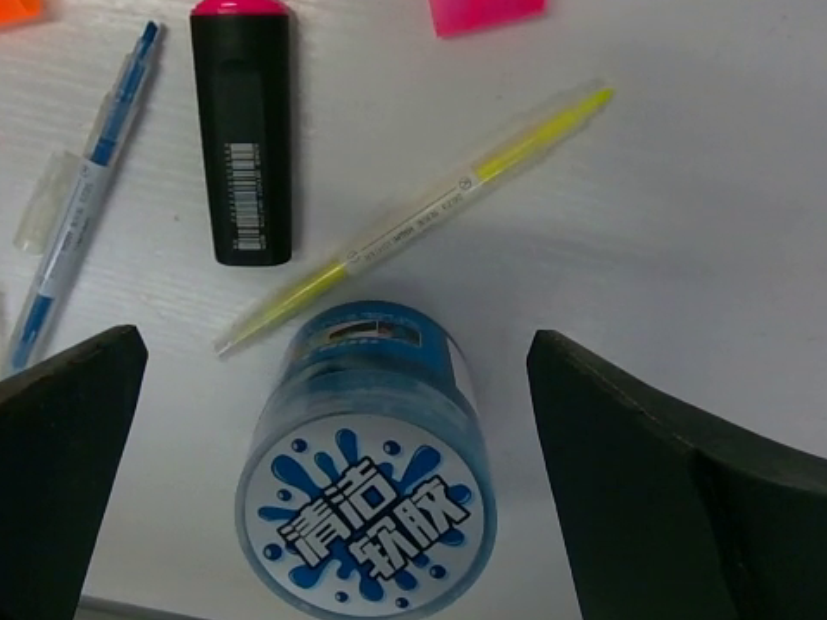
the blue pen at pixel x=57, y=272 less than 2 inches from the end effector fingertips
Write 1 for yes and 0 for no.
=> 0
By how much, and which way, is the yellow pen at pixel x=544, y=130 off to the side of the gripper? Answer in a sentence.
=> The TCP must translate sideways to align with the yellow pen at pixel x=544, y=130, by 6.0 centimetres to the right.
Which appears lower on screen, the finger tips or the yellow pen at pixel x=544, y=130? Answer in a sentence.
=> In the image, the finger tips appear lower than the yellow pen at pixel x=544, y=130.
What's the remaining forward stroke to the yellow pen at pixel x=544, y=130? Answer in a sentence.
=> For the fingertips to be even with the yellow pen at pixel x=544, y=130, the arm must advance 7.5 centimetres.
